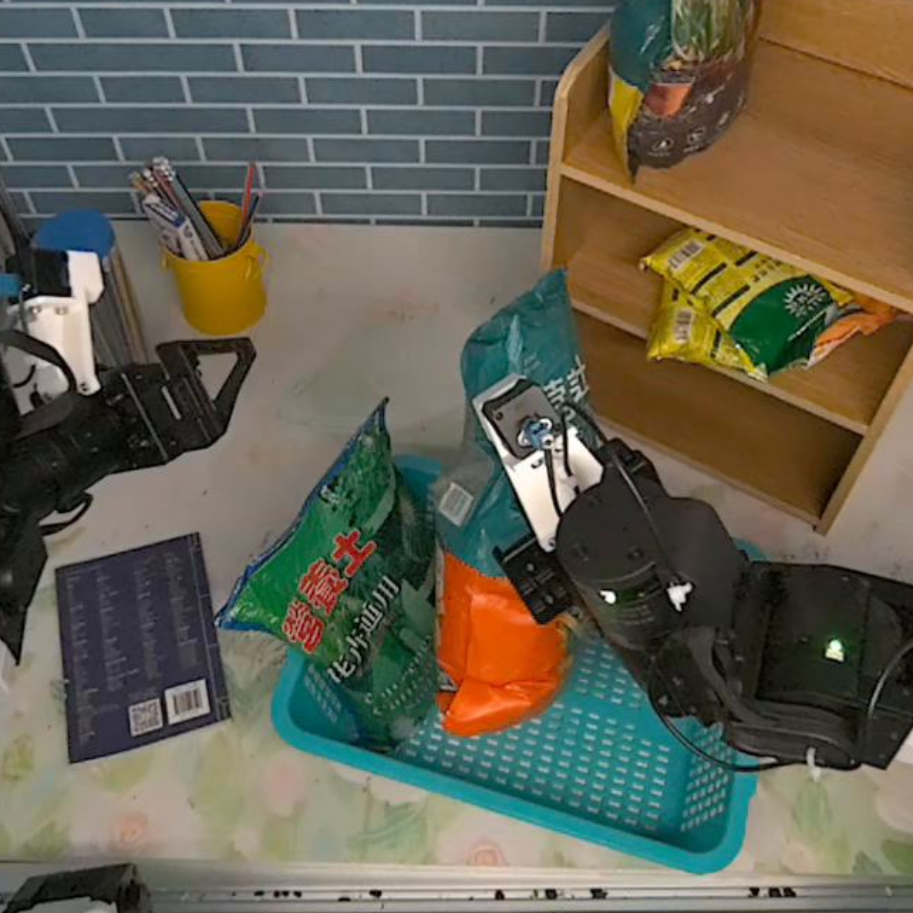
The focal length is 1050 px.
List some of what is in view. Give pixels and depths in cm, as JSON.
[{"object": "yellow green fertilizer bag", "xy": [708, 299], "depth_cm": 89.1}]
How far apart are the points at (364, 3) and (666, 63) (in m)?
0.401
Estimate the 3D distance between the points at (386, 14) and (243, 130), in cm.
22.3
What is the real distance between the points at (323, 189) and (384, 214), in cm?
7.8
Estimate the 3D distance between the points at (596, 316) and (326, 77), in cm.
39.6
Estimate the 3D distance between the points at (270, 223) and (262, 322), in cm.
15.4
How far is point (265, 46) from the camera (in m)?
1.071
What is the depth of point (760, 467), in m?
1.022
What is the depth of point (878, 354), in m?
0.891
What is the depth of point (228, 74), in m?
1.093
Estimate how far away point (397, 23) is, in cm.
104.9
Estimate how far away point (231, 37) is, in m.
1.054
